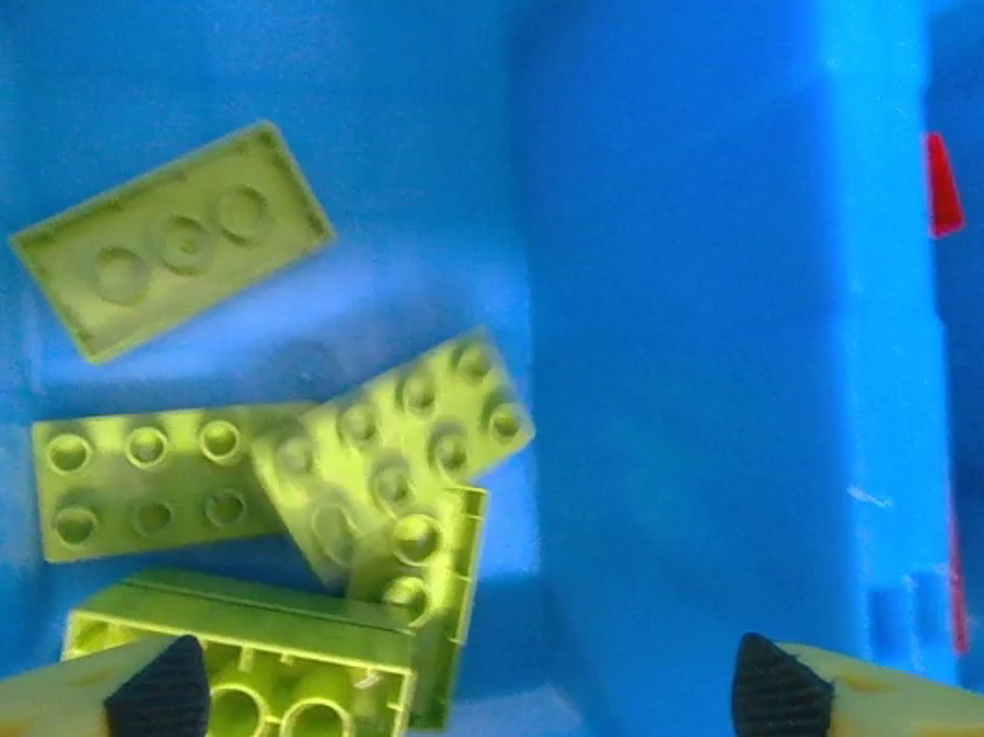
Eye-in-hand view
Moving the squarish green lego located at <426, 576> horizontally to reach the long green lego located at <140, 257>: right or left?
A: right
B: left
Answer: B
Looking at the picture, is the long green lego located at <140, 257> down or up from the squarish green lego located at <426, 576>? Just say which.
A: up
B: down
Answer: A
